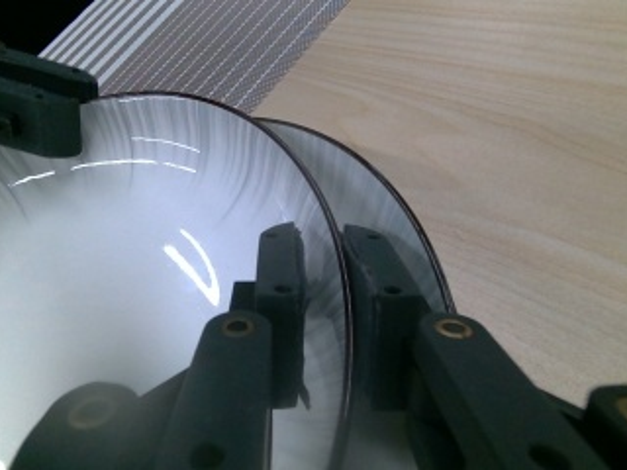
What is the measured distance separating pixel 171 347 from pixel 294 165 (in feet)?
0.25

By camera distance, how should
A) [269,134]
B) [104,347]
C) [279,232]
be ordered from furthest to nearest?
[104,347] > [269,134] > [279,232]

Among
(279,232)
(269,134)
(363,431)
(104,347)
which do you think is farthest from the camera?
(104,347)

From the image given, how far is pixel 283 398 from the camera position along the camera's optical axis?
0.254ft

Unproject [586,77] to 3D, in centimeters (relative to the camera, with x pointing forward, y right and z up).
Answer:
(15.1, 9.2, 5.4)

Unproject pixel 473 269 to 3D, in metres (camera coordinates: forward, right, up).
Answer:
(0.131, 0.047, -0.010)

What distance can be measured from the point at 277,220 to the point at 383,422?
0.214 ft

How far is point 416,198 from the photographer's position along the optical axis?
0.15 metres

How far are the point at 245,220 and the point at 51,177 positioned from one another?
3.37 inches

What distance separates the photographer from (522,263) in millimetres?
127

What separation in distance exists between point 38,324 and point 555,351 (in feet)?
0.58

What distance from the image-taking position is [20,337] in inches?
6.21

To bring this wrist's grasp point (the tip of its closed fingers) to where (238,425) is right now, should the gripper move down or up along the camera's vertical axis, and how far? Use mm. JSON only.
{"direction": "down", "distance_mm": 16}

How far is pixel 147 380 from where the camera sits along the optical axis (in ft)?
0.45

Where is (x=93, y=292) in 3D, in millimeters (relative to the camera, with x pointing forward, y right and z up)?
(159, -86, -23)

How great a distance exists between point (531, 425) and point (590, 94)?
0.445 ft

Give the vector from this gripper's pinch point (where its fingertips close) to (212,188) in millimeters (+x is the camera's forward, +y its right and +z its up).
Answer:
(37, -36, 23)

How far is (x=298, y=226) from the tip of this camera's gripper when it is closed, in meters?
0.01

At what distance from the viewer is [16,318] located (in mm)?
159

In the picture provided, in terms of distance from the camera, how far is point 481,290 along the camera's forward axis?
12.7 cm

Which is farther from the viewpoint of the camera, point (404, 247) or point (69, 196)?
point (69, 196)

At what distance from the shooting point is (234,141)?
0.14 m

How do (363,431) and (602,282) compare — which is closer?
(363,431)

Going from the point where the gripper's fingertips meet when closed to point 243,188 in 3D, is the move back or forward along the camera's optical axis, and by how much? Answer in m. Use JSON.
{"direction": "forward", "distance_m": 0.025}

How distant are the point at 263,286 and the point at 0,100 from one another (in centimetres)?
11.3

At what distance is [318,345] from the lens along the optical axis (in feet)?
0.31

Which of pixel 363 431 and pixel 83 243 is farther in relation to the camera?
pixel 83 243
